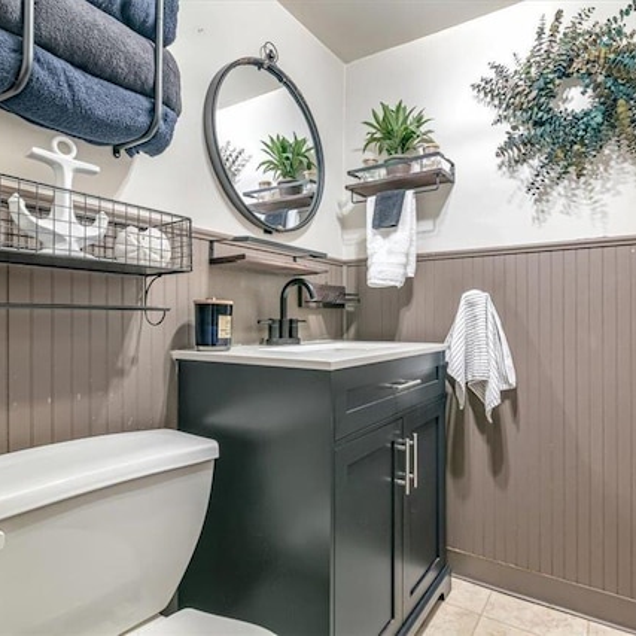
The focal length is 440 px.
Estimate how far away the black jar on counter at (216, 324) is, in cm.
131.9
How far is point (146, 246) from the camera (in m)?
1.129
